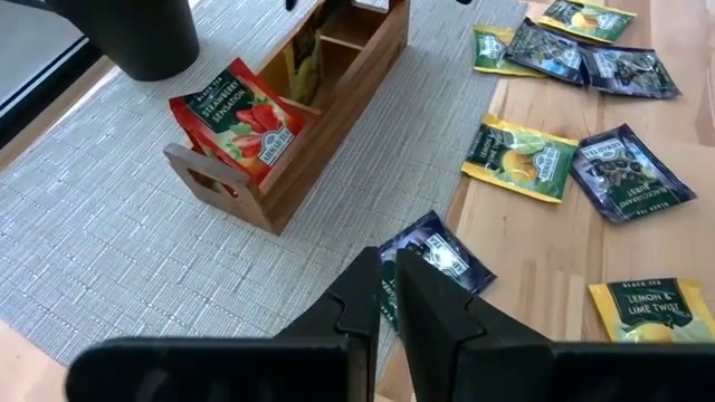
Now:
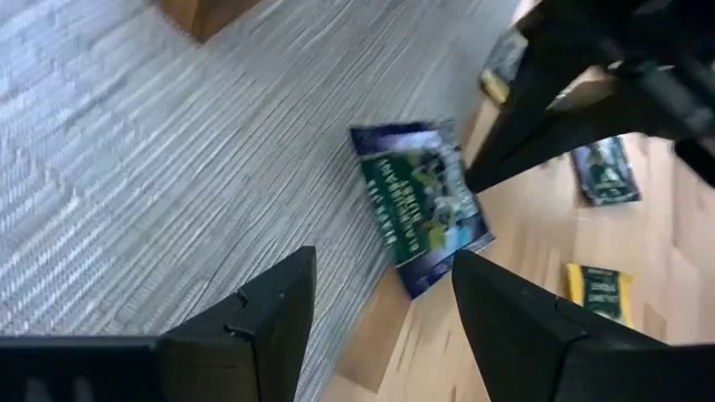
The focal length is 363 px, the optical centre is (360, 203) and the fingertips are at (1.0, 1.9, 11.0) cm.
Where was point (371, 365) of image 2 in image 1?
[400, 386]
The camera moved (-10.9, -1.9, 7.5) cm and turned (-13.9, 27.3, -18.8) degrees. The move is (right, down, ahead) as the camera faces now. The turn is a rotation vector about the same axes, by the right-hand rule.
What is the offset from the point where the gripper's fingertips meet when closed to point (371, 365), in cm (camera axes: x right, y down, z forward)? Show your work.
In image 1: (400, 386)
Lens distortion: small
Corrected for the turn = (400, 386) rotated by (13.9, -27.3, 18.8) degrees = (178, 272)
Disparity in x = 178 − 371 = -193 px
Pixels from centre = 178 − 360 = -182 px
Depth = (focal length × move right − pixels from centre × move ahead) ÷ disparity = (363 × (-10.9) − (-182) × 7.5) ÷ (-193) = (-3956.7 − (-1365)) ÷ (-193) = -2591.7 ÷ (-193) = 13.4 cm
Right of the camera = (x − centre x) × depth ÷ focal length = (371 − 360) × 13.4 ÷ 363 = 0.4 cm
Down from the camera = (y − centre y) × depth ÷ focal length = (365 − 203) × 13.4 ÷ 363 = 6.0 cm
From the fingertips = (right, down, depth) − fingertips = (0.4, 6.0, 13.4) − (1.0, 1.9, 11.0) = (-0.6, 4.1, 2.4) cm
Between the fingers? no
